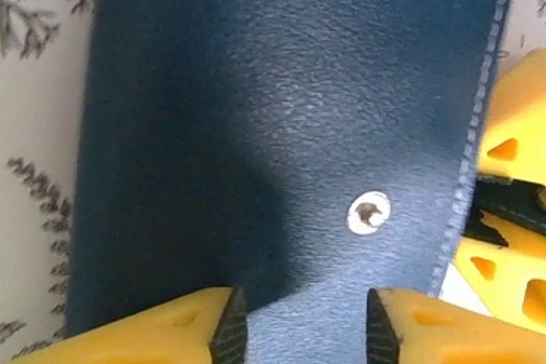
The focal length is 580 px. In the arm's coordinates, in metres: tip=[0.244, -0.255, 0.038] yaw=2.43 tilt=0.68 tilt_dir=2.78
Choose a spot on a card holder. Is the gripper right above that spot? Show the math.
Card holder: at (290, 74)
Spot straight below the gripper: (286, 299)
Offset right in the image ≈ -0.001 m
Offset up in the image ≈ 0.039 m
Image right, in the arm's axes = (cos(yaw), sin(yaw)) = (cos(2.43), sin(2.43)) = (-0.757, 0.653)
Image up, in the arm's axes = (-sin(yaw), cos(yaw)) = (-0.653, -0.757)
Move = offset right × image right + offset up × image up = -0.001 × (-0.757, 0.653) + 0.039 × (-0.653, -0.757) = (-0.025, -0.030) m
Target = tip + move = (0.244, -0.255) + (-0.025, -0.030) = (0.219, -0.285) m
Distance to move = √((-0.025)² + (-0.030)²) = 0.039 m
Lined up (within 0.02 m)? 0.039 ≥ 0.02, so no
